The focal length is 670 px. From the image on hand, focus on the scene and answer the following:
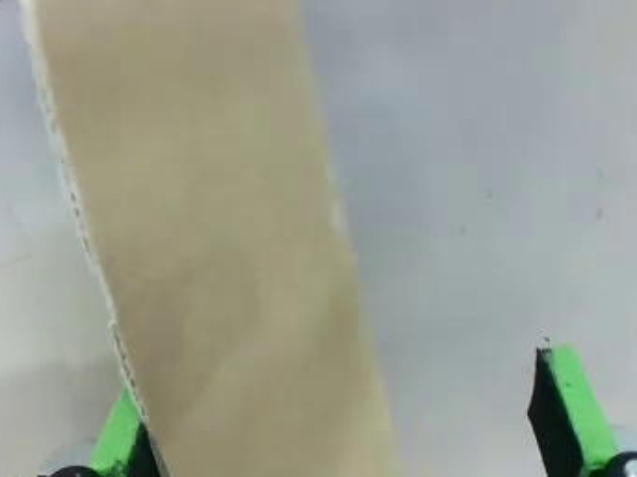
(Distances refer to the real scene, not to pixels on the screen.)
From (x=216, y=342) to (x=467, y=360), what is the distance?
0.851 ft

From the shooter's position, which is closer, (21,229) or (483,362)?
(21,229)

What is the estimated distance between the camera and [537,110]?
1.182 feet

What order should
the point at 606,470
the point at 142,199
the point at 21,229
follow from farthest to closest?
the point at 21,229 > the point at 142,199 > the point at 606,470

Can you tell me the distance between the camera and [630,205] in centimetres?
39.0

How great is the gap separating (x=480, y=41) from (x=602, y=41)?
0.281ft

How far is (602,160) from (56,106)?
348 millimetres

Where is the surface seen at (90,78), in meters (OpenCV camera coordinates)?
(-0.041, -0.028, 0.114)

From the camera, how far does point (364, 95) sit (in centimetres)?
33.3

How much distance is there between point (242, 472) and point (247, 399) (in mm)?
17

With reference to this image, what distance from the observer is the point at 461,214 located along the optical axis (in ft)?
1.177

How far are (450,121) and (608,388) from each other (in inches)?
8.37

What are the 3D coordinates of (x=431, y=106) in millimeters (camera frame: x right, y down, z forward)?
(59, -68, 343)

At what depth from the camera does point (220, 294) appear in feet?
0.494

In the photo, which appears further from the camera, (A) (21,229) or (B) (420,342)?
(B) (420,342)

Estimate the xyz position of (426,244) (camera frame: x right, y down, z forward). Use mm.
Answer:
(57, 3, 357)

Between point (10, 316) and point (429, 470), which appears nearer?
point (10, 316)

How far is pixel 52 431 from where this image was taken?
0.320m

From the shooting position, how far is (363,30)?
326 millimetres

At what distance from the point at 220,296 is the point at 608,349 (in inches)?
13.17

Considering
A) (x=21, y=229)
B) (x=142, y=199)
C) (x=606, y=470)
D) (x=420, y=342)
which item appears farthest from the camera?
(x=420, y=342)

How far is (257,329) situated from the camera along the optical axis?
6.49 inches

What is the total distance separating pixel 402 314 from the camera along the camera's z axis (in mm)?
361
